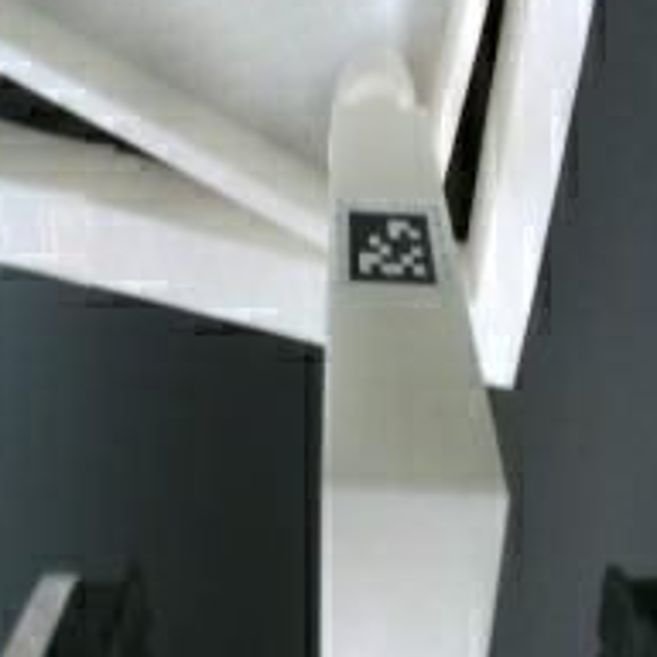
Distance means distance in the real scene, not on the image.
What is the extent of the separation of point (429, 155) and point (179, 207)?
0.350 feet

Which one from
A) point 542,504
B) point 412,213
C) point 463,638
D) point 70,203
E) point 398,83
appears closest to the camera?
point 463,638

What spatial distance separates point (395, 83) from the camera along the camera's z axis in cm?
18.9

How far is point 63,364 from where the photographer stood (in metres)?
0.27

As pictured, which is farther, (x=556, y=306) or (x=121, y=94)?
(x=556, y=306)

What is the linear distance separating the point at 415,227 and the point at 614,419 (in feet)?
0.56

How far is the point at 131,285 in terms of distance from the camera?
0.718ft

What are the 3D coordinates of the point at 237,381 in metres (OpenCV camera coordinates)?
(-0.045, 0.015, 0.266)

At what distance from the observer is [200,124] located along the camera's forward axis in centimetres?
21.2

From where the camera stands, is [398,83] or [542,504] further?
[542,504]

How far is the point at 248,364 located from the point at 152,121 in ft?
0.28

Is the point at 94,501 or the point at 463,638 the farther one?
the point at 94,501

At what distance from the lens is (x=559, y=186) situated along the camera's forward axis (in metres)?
0.23

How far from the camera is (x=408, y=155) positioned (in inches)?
6.16

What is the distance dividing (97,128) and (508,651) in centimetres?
25.9

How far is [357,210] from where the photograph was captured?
5.52 inches

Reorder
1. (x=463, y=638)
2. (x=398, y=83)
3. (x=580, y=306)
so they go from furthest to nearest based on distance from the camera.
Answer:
(x=580, y=306)
(x=398, y=83)
(x=463, y=638)

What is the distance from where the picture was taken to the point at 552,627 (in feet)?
0.97

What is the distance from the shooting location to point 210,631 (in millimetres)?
317

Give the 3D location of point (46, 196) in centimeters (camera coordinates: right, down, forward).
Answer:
(-10.9, -2.9, 21.2)

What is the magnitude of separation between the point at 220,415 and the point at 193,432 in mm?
16

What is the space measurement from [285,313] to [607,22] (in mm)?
138

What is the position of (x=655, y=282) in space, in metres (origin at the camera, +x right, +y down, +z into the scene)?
(0.142, -0.011, 0.234)
